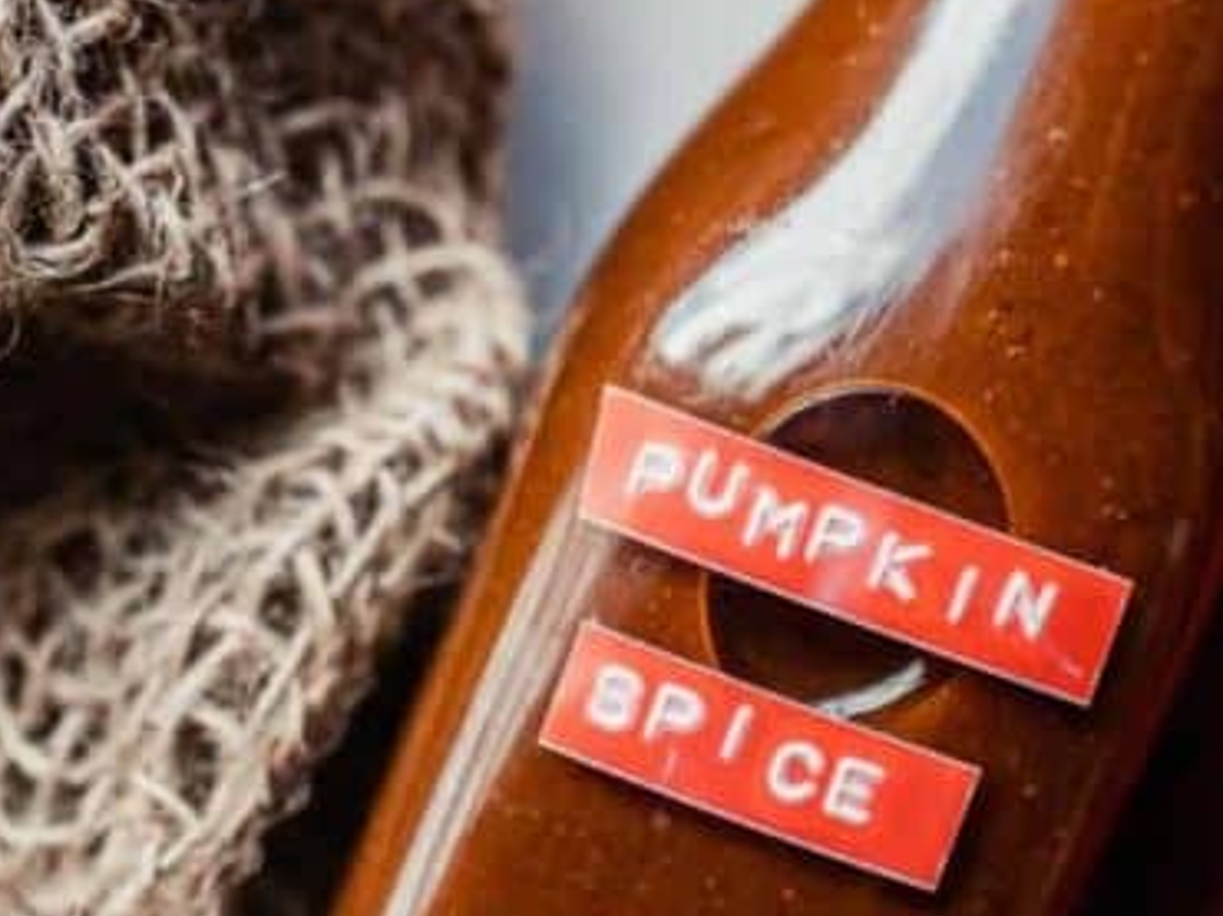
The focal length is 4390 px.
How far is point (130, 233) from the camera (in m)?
0.326
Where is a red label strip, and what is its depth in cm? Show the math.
Pixel: (854, 550)
Edges: (596, 448), (1108, 646)
Apparent size = sqrt((1108 - 596)**2 + (646 - 448)**2) = 549 px
Real size ~ 4.0 cm
Distance = focal length * real size / apparent size = 4390 * 4.0 / 549 = 32.0 cm
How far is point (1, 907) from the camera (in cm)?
34.6
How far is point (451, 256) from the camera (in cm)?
35.0
